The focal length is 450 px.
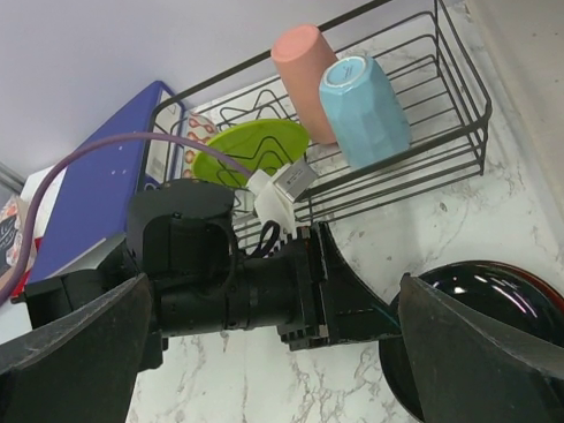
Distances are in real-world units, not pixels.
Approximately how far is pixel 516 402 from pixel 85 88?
2.827 feet

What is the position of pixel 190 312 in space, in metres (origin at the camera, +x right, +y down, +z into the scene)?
(-0.066, 0.073, 0.322)

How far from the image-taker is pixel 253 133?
526 millimetres

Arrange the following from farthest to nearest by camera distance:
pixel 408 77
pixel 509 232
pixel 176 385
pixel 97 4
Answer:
pixel 97 4 → pixel 408 77 → pixel 176 385 → pixel 509 232

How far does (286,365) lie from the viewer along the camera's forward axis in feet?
1.523

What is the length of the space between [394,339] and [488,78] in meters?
0.344

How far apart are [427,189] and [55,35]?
24.45 inches

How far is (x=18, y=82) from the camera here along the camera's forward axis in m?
0.794

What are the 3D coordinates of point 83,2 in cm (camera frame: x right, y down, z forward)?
(-29.7, -31.1, 67.4)

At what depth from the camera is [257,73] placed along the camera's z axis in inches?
30.04

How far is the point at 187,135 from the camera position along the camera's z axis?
567mm

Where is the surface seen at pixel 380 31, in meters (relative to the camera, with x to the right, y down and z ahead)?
(0.150, -0.274, 0.694)

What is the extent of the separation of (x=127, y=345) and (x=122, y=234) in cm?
50.7

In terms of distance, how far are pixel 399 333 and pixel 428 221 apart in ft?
0.501

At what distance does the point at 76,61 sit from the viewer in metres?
0.758

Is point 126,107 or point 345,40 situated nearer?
point 345,40

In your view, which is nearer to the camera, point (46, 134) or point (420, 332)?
point (420, 332)

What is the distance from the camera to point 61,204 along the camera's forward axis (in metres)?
0.807

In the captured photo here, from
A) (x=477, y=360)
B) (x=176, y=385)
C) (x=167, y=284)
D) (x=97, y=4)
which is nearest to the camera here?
(x=477, y=360)

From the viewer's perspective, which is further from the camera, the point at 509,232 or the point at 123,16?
the point at 123,16

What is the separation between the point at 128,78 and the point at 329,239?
0.576m

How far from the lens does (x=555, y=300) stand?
36.3 cm

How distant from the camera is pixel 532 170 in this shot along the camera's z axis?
0.460 metres
